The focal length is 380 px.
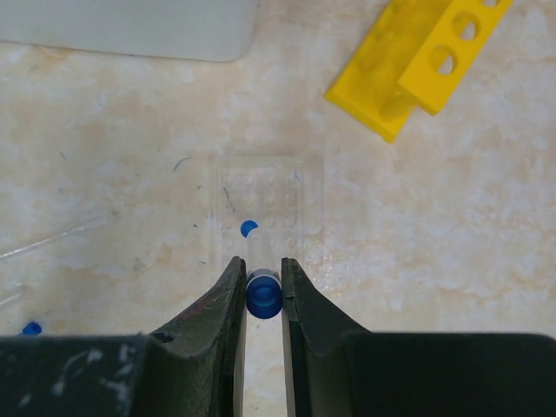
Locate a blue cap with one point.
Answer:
[262,293]

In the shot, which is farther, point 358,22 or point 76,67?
point 358,22

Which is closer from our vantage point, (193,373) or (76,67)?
(193,373)

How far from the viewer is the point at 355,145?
35.8 centimetres

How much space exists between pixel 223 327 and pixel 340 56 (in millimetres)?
335

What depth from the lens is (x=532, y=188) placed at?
374mm

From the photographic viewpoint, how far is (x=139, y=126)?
34.0 cm

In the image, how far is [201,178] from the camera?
13.57 inches

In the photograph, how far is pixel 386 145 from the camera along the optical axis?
14.20 inches

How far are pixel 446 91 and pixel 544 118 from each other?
0.18 meters

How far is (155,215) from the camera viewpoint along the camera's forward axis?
1.117 feet

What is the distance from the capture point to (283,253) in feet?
1.15

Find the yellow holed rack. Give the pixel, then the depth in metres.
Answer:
(413, 61), 0.268 metres

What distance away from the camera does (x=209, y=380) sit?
48 mm

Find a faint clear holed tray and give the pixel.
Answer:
[268,204]

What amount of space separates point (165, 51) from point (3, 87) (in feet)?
0.48

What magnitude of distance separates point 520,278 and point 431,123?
17.8 cm

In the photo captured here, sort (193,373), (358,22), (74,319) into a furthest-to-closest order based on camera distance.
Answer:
(358,22)
(74,319)
(193,373)

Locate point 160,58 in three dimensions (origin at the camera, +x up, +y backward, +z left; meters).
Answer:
(0.137, -0.343, 0.108)

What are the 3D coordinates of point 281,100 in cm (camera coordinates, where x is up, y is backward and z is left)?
(10.1, -35.3, -0.4)
